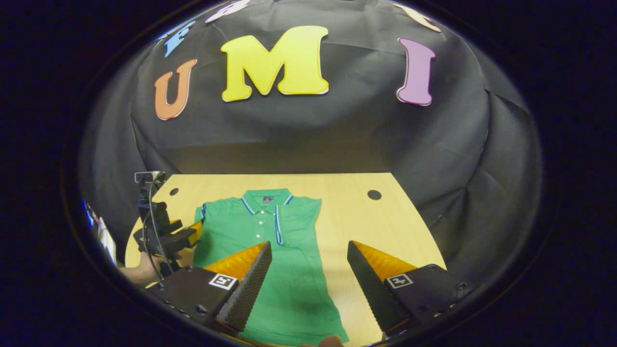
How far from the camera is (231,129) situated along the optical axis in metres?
0.46

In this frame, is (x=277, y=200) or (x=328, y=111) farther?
(x=277, y=200)

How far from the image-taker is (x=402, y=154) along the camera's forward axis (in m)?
0.55

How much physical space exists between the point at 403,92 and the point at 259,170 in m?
0.62

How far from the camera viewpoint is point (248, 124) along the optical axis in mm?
451

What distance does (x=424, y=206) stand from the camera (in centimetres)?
57.6

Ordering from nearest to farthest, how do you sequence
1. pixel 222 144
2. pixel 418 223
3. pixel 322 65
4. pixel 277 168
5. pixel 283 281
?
pixel 283 281 → pixel 322 65 → pixel 418 223 → pixel 222 144 → pixel 277 168

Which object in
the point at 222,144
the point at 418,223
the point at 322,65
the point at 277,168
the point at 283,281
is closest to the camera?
the point at 283,281

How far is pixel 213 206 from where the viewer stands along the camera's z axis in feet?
1.47

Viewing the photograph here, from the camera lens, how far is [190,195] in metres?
0.48

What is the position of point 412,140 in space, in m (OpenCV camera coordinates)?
(0.401, -0.166, 0.485)

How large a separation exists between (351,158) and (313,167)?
156 millimetres

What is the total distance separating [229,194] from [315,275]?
0.42 metres

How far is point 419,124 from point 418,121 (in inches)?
0.61

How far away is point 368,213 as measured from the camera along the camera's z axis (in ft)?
1.49

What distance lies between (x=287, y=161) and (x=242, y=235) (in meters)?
0.34

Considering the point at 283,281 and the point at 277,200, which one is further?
the point at 277,200

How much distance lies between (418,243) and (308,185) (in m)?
0.45

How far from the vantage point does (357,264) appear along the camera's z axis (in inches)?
4.28

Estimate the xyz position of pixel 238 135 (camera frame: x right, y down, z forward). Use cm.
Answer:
(-24.3, -16.6, 47.3)

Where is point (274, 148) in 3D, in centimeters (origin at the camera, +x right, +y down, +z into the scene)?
(-12.3, -11.5, 52.1)

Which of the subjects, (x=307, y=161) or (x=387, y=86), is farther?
(x=307, y=161)

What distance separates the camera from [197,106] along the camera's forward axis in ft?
1.27
